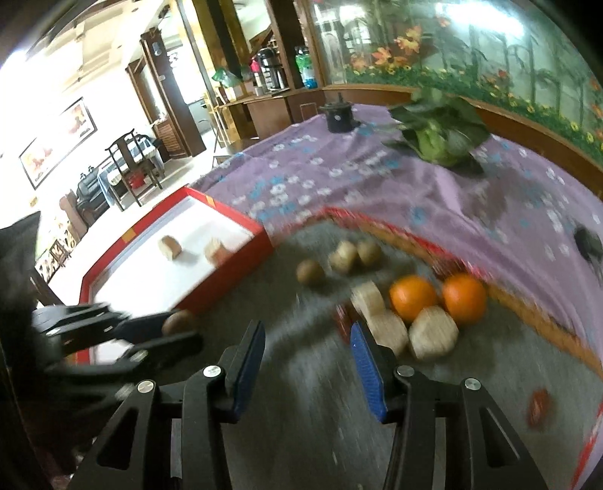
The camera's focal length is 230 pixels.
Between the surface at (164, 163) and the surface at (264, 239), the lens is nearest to the surface at (264, 239).
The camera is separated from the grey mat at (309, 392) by 138 millimetres.
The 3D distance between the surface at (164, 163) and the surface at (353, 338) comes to 4644 millimetres.
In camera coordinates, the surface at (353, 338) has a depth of 111 millimetres.
